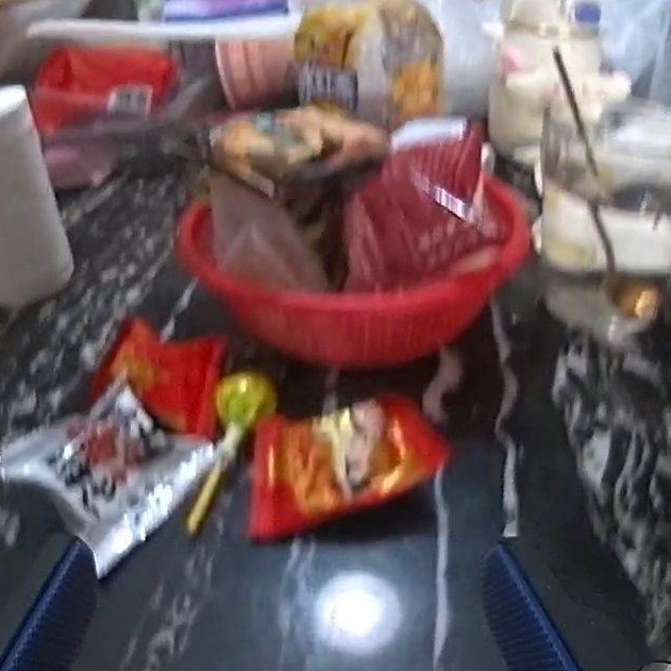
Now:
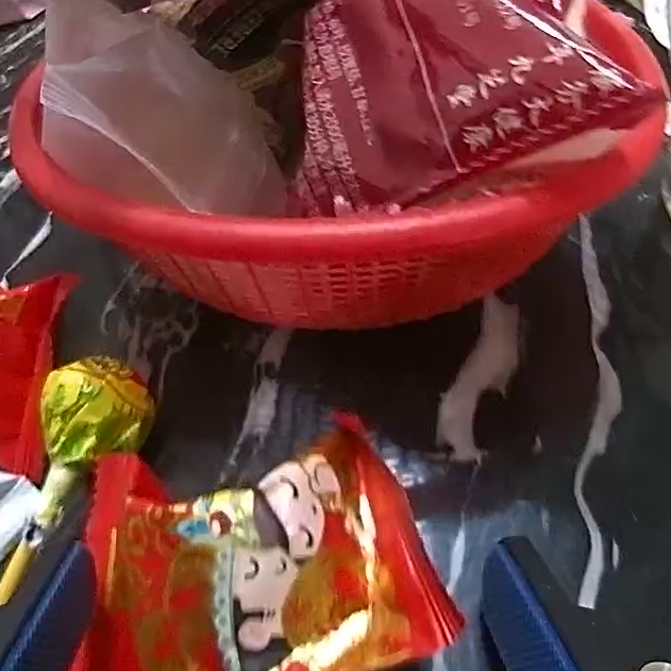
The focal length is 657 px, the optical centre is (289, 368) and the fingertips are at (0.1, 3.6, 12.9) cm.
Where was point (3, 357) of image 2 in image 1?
[188, 380]
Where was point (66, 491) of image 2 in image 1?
[239, 440]
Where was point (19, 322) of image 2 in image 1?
[196, 361]
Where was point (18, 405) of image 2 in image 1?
[196, 406]
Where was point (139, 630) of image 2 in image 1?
[297, 484]
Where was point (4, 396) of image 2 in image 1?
[190, 400]
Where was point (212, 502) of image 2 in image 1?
[329, 420]
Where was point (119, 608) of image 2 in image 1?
[284, 479]
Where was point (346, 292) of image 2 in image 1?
[374, 339]
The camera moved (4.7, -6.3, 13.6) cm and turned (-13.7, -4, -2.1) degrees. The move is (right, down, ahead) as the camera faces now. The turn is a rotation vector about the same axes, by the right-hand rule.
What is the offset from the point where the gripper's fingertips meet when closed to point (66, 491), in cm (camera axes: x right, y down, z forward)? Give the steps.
In image 1: (239, 440)
Lens distortion: large, but it has little effect on this depth
With the camera's turn undone = (239, 440) rotated by (13.7, 4, 2.1) degrees = (285, 281)
Shift in x = 285 - 66 = 219 px
Pixels from centre = 285 - 289 = -4 px
Depth = (focal length * move right - pixels from centre * move ahead) / shift = (657 * 4.7 - (-4) * 13.6) / 219 = (3087.9 - (-54.4)) / 219 = 3142.3 / 219 = 14.3 cm
Right of the camera ≈ -5.1 cm
Down from the camera ≈ 2.8 cm
Offset = (right, down, depth) - fingertips = (-5.1, 2.8, 14.3) - (0.1, 3.6, 12.9) = (-5.2, -0.8, 1.4) cm
If I closed now, would that point be between the fingertips? no
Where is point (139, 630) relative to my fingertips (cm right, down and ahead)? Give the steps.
In image 1: (297, 484)
Lens distortion: large, but it has little effect on this depth
With the camera's turn undone = (297, 484) rotated by (13.7, 4, 2.1) degrees = (341, 327)
Shift in y = 327 - 630 = -303 px
Pixels from centre = 327 - 368 = -41 px
Depth = (focal length * move down - pixels from centre * move ahead) / shift = (657 * (-6.3) - (-41) * 13.6) / (-303) = (-4139.1 - (-557.6)) / (-303) = -3581.5 / (-303) = 11.8 cm
Right of the camera ≈ -2.9 cm
Down from the camera ≈ 5.1 cm
Offset = (right, down, depth) - fingertips = (-2.9, 5.1, 11.8) - (0.1, 3.6, 12.9) = (-3.0, 1.5, -1.1) cm
If I closed now, would that point be between the fingertips? maybe
